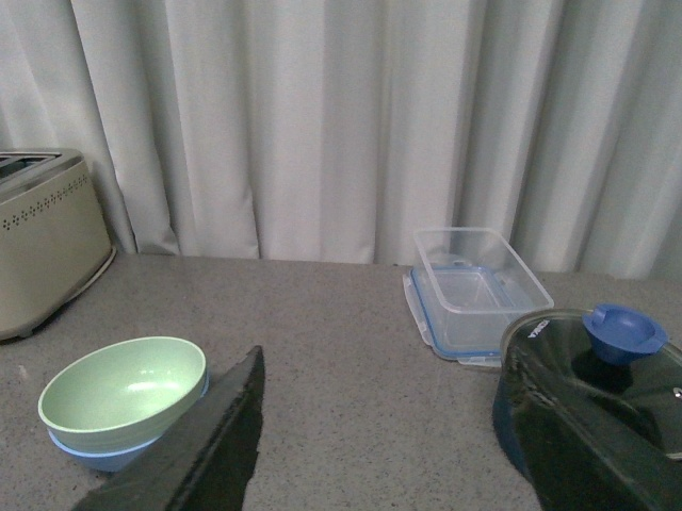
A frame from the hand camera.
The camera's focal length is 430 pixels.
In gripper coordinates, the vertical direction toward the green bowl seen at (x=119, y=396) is down.
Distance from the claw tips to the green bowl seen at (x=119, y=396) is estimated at 16.1 inches.
